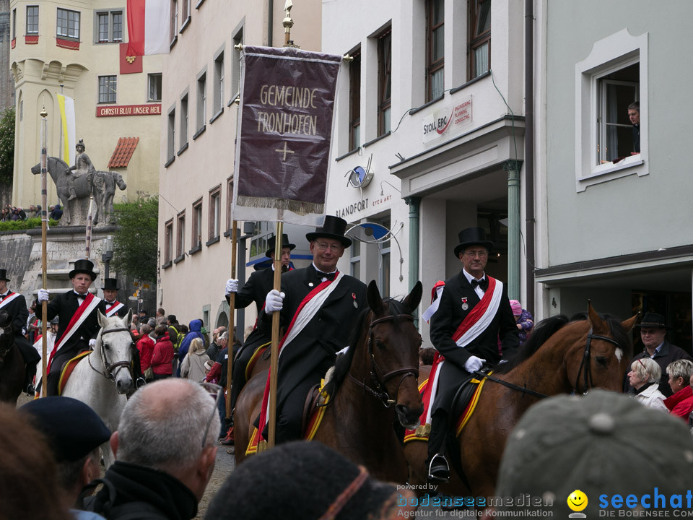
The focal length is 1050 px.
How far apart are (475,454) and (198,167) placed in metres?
27.7

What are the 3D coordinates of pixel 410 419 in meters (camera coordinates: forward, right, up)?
(6.44, 0.39, -0.98)

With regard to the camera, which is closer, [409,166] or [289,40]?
[289,40]

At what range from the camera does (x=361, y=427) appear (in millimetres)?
7059

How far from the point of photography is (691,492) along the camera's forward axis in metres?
1.51

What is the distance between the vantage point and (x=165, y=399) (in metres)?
3.26

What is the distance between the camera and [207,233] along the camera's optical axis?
108ft

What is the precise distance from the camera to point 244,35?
96.2ft

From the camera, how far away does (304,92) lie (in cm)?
886

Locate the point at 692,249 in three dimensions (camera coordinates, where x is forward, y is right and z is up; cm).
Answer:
(1244, 409, 12)

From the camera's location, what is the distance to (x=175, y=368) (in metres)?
24.7

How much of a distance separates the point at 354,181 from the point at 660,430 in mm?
20504

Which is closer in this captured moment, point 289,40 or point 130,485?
point 130,485

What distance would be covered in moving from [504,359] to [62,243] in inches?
1908

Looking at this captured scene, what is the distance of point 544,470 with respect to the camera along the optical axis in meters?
1.50

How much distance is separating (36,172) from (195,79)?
10274 millimetres

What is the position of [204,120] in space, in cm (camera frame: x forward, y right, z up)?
(3424, -462, 454)

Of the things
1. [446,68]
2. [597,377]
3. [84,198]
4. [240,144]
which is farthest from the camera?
[84,198]

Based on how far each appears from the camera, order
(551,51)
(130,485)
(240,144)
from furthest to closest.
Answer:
(551,51), (240,144), (130,485)

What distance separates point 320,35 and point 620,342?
21.8 meters

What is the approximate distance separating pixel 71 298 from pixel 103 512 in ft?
33.1

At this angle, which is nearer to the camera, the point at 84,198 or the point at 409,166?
the point at 409,166

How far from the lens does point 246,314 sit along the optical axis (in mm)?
28356
